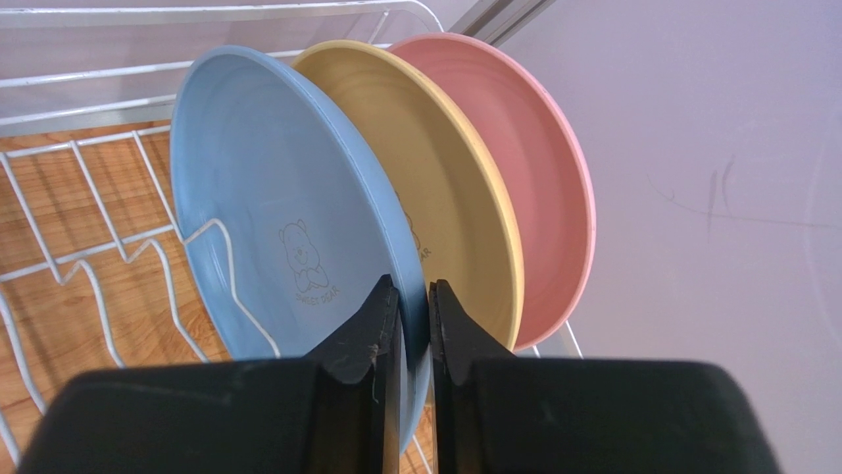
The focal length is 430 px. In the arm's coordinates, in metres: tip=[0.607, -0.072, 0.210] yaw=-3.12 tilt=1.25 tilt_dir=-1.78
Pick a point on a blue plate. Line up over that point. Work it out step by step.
Blue plate: pixel (279, 173)
Spot straight below the gripper: (271, 324)
Error right in the picture ≈ -0.041 m
Error up in the picture ≈ 0.048 m
Picture right, in the arm's axes = (cos(yaw), sin(yaw)) = (cos(-3.12), sin(-3.12)) = (-1.000, -0.022)
Picture up, in the arm's axes = (-sin(yaw), cos(yaw)) = (0.022, -1.000)
Move = error right · picture right + error up · picture up = -0.041 · (-1.000, -0.022) + 0.048 · (0.022, -1.000) = (0.042, -0.047) m
Goal = tip + move = (0.607, -0.072) + (0.042, -0.047) = (0.649, -0.119) m
Length of the move = √(0.042² + (-0.047)²) = 0.063 m
Lined up to begin with (within 0.02 m)? 0.063 ≥ 0.02, so no
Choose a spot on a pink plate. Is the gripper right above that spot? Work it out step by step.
Pink plate: pixel (513, 110)
Spot straight below the gripper: (271, 324)
Error right in the picture ≈ 0.058 m
Error up in the picture ≈ 0.090 m
Picture right, in the arm's axes = (cos(yaw), sin(yaw)) = (cos(-3.12), sin(-3.12)) = (-1.000, -0.022)
Picture up, in the arm's axes = (-sin(yaw), cos(yaw)) = (0.022, -1.000)
Move = error right · picture right + error up · picture up = 0.058 · (-1.000, -0.022) + 0.090 · (0.022, -1.000) = (-0.056, -0.091) m
Goal = tip + move = (0.607, -0.072) + (-0.056, -0.091) = (0.551, -0.163) m
Length of the move = √((-0.056)² + (-0.091)²) = 0.107 m
Lined up (within 0.02 m)? 0.107 ≥ 0.02, so no
